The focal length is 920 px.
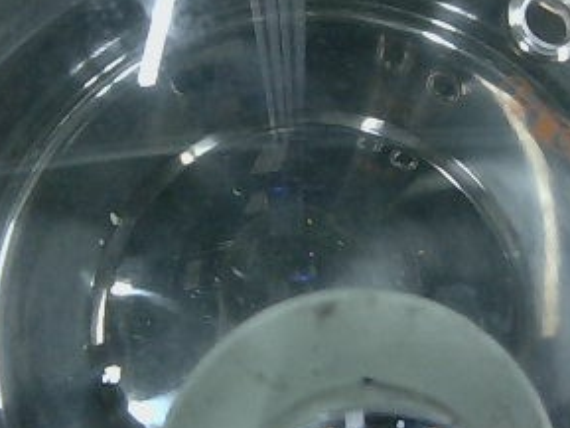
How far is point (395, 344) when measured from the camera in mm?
155

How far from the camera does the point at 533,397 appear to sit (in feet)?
0.526

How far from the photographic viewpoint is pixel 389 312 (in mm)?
157

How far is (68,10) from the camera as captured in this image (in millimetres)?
194

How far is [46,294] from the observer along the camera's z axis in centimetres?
24.1

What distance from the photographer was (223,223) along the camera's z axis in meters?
0.251

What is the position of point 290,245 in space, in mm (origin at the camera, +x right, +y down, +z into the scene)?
(2, 9, 254)

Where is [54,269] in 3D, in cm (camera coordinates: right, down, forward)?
(-5.9, 1.4, 23.9)

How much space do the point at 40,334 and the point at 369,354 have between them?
4.61 inches

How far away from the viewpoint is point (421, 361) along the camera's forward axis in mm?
154

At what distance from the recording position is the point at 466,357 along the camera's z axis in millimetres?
156

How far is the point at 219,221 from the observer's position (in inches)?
9.90

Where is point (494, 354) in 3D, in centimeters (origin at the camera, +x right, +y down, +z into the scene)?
(3.6, 2.4, 15.8)
